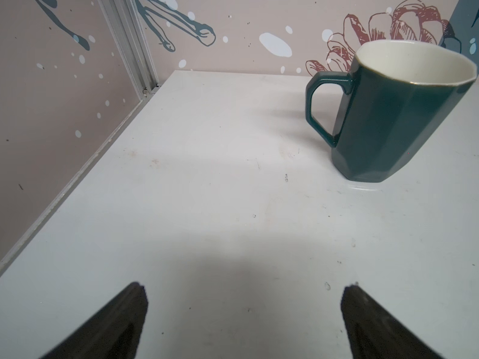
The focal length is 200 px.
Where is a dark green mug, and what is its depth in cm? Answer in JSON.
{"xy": [392, 116], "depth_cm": 16.0}
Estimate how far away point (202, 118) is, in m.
0.312
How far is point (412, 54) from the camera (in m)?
0.189
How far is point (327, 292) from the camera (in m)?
0.157
